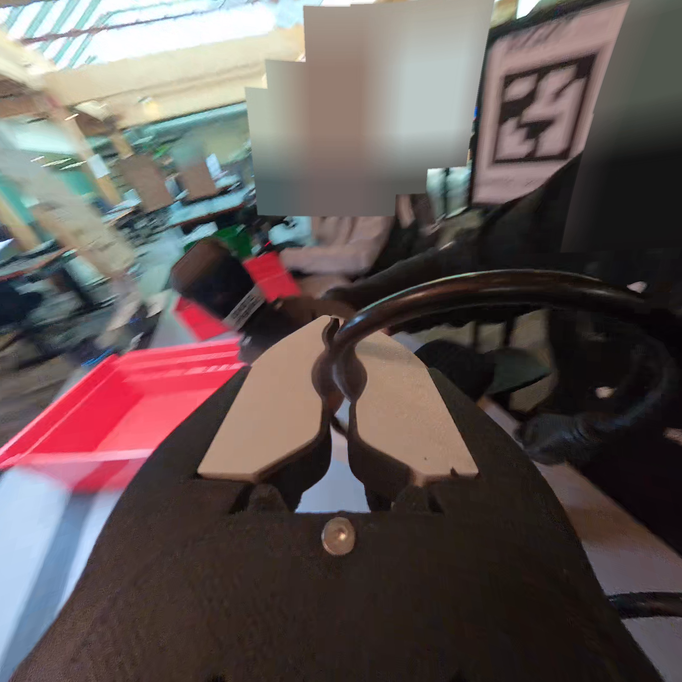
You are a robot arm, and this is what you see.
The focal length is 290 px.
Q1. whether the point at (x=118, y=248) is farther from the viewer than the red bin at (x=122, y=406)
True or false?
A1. True.

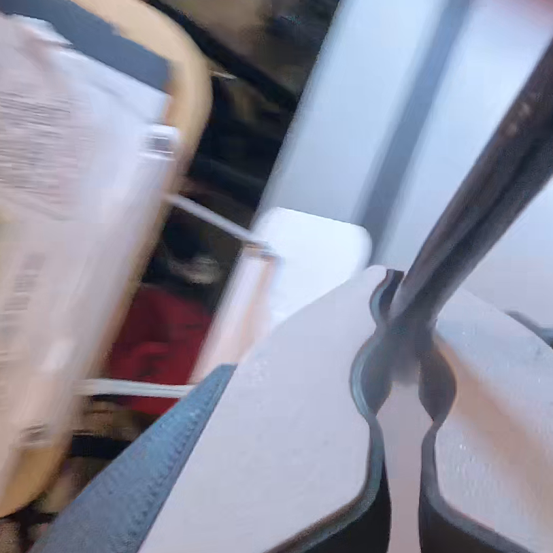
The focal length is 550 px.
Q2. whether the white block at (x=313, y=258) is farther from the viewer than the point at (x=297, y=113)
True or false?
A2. False.

